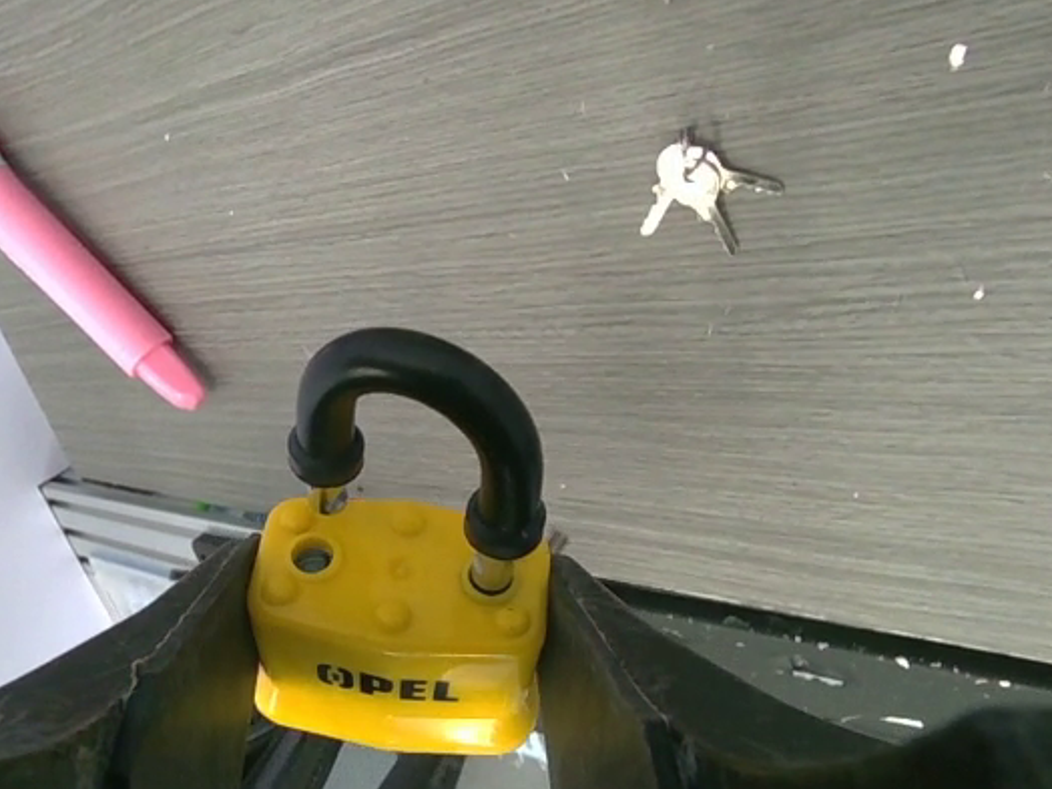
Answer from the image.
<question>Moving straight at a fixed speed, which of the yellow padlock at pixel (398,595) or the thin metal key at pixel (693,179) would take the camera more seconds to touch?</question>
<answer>the thin metal key</answer>
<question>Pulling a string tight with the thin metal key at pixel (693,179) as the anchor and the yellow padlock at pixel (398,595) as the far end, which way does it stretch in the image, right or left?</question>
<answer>left</answer>
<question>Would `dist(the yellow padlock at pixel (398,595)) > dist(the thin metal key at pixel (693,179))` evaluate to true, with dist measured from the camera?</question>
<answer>no</answer>
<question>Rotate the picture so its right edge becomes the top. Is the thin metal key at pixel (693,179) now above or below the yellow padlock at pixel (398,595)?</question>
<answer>above</answer>
